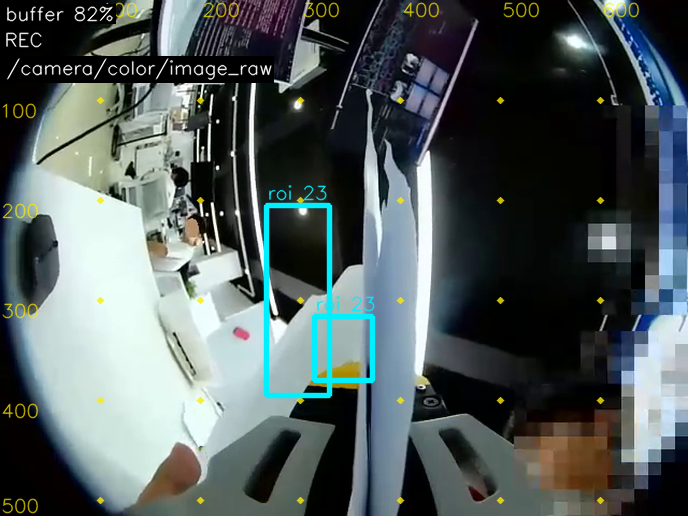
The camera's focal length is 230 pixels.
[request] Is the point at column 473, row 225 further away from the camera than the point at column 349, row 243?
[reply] No
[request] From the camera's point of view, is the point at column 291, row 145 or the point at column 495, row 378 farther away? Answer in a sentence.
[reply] The point at column 291, row 145 is the more distant one.
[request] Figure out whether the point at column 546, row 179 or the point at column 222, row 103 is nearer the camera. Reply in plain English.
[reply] The point at column 546, row 179, by the look of it.
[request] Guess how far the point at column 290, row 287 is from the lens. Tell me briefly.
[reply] 4.05 m from the camera.
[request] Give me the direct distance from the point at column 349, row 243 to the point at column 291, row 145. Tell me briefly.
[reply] ~1.80 m
